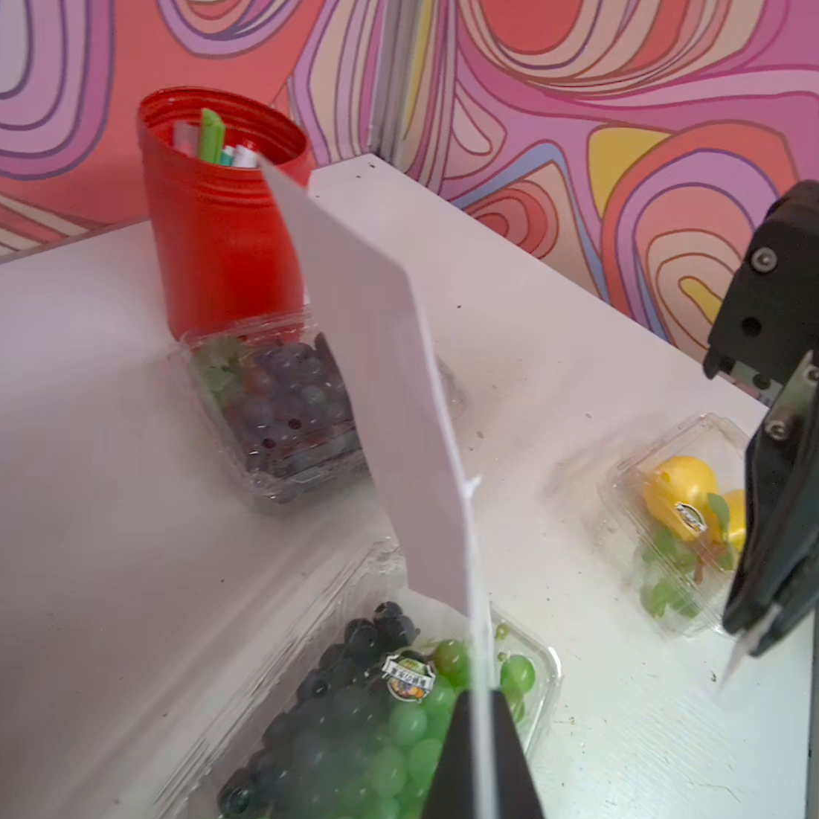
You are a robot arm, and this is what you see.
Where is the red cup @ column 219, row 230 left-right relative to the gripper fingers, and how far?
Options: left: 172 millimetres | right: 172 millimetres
left: 172 millimetres
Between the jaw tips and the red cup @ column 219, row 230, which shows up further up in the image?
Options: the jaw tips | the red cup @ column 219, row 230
the red cup @ column 219, row 230
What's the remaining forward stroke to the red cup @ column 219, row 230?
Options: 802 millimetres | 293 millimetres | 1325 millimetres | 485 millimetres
293 millimetres
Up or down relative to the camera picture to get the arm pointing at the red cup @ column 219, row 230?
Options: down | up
up
